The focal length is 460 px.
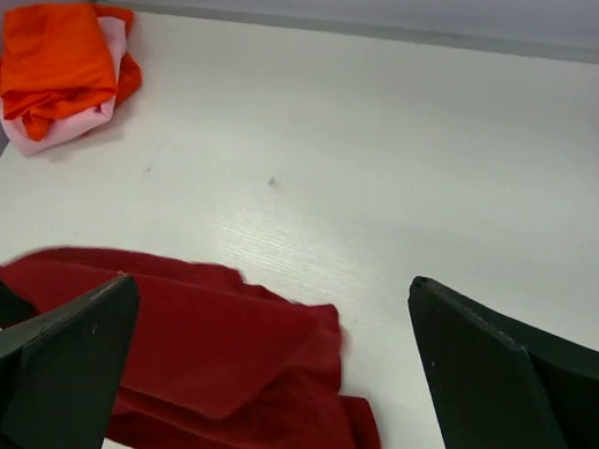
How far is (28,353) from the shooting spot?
0.083 meters

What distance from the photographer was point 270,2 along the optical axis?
2.363ft

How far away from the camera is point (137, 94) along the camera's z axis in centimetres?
71.7

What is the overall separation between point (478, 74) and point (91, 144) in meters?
0.574

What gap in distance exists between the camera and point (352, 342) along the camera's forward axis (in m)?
0.513

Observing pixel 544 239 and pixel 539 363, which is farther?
pixel 544 239

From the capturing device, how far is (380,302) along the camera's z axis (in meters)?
0.524

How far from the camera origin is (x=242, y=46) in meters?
0.710

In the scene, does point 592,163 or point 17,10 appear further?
point 17,10

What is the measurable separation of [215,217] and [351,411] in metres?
0.294

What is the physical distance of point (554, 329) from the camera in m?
0.481

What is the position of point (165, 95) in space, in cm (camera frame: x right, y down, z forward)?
(-21.1, -20.4, 70.5)

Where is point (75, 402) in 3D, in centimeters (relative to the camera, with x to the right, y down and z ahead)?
(-5.2, 4.2, 10.2)

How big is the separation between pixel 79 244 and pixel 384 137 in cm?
45.1

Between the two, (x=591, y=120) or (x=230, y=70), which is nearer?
(x=591, y=120)

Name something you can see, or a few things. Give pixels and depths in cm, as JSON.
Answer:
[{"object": "pale pink t-shirt", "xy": [67, 126], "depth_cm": 66.2}]

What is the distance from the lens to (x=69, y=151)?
70.0cm

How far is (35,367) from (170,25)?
2.584ft
